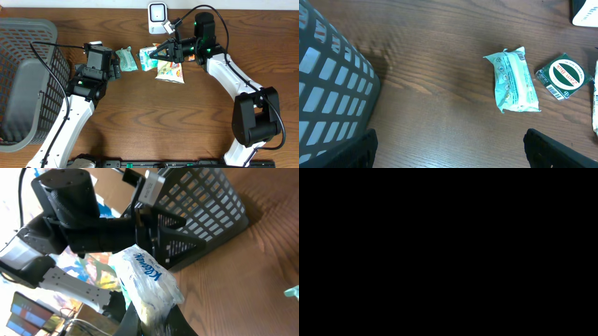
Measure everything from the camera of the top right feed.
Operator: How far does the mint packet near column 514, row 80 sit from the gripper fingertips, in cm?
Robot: about 19.9 cm
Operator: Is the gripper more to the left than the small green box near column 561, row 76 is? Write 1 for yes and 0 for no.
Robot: 1
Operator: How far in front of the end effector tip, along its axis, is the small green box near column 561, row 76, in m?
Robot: about 0.170 m
